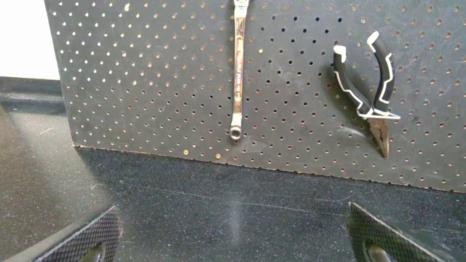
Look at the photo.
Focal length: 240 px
What's the forward offset of the pliers located at column 373, row 111 from the fingertips along the tool axis? I need it in cm.
21.2 centimeters.
Measure the gap from the fingertips to the wrench located at column 238, row 62. I need it in cm.
24.5 centimeters.
how much do we translate the arm in the plane at right angles to the fingers to target the pegboard located at column 144, row 51
I need it in cm.
13.6 centimeters left, then 2.7 centimeters up.
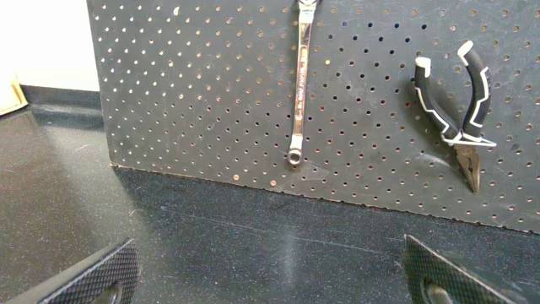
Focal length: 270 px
What's the forward offset of the pegboard located at column 196, row 58 from the fingertips along the tool axis? I need it in cm.
28.0 centimeters.
Measure the gap from the fingertips to the pliers located at column 461, row 138. I need it in cm.
28.1 centimeters.
how much do we translate the arm in the plane at right angles to the fingers to target the pegboard located at column 196, row 58
I need it in cm.
10.3 centimeters left, then 2.7 centimeters up.
